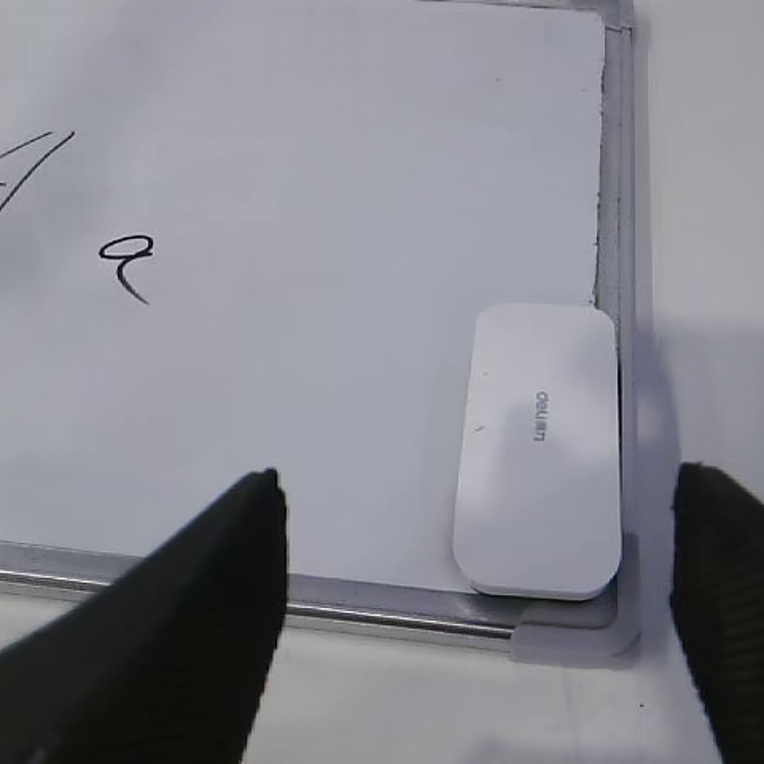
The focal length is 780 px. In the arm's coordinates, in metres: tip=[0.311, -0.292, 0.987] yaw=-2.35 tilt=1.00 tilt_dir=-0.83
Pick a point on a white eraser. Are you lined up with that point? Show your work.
White eraser: pixel (543, 451)
Where the gripper would land if lowered vertically: (425, 716)
Gap right in the image ≈ 0.042 m
Gap up in the image ≈ 0.087 m
Image right, in the arm's axes = (cos(yaw), sin(yaw)) = (cos(-2.35), sin(-2.35)) = (-0.703, -0.711)
Image up, in the arm's axes = (-sin(yaw), cos(yaw)) = (0.711, -0.703)
Move = gap right · image right + gap up · image up = 0.042 · (-0.703, -0.711) + 0.087 · (0.711, -0.703) = (0.032, -0.091) m
New position = tip + move = (0.311, -0.292) + (0.032, -0.091) = (0.343, -0.383) m
Distance to move = √(0.032² + (-0.091)²) = 0.096 m
Lined up (within 0.02 m)? 0.096 ≥ 0.02, so no
